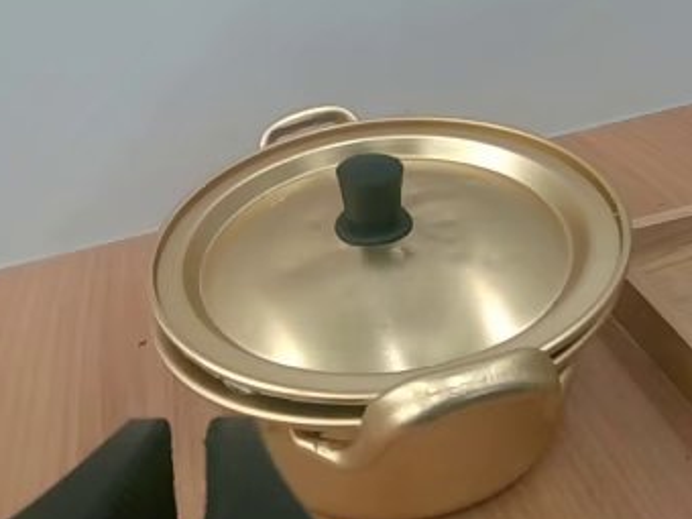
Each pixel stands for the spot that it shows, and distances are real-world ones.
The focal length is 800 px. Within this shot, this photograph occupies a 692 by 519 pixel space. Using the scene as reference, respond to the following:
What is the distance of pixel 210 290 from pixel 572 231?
131 millimetres

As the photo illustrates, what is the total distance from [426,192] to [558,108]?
0.782 ft

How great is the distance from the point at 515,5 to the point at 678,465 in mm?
290

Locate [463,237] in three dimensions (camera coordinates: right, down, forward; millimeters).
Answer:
(40, -8, 281)

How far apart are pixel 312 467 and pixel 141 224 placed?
28.7 cm

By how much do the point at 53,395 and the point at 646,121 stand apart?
39.3cm

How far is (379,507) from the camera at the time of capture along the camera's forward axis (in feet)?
0.850

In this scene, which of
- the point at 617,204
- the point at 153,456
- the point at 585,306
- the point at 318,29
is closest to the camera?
the point at 153,456

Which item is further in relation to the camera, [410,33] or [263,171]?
[410,33]

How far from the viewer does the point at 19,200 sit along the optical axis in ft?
1.528

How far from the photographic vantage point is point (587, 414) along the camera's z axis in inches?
12.19

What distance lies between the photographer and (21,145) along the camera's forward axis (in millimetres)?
449

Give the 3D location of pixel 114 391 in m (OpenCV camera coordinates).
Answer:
(-0.108, 0.062, 0.361)

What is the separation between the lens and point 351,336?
24.8cm

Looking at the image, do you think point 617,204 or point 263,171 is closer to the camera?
point 617,204

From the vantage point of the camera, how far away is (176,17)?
433 mm

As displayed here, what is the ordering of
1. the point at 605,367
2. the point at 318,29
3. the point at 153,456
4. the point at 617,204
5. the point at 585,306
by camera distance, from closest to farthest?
the point at 153,456, the point at 585,306, the point at 617,204, the point at 605,367, the point at 318,29

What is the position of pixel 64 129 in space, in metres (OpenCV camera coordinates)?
(-0.164, -0.076, 0.450)

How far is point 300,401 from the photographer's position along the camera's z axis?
22.9 centimetres

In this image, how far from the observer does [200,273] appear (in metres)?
0.296

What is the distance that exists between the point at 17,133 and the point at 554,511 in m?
0.351

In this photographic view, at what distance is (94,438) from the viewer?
335 millimetres
